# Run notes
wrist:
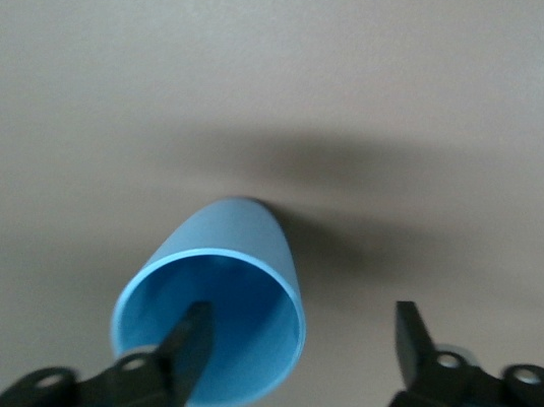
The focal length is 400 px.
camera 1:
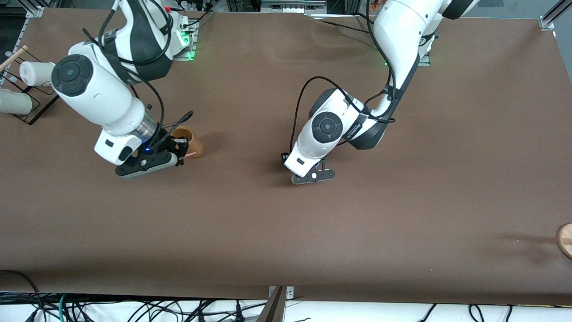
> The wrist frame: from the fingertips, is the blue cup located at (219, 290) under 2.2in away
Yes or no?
no
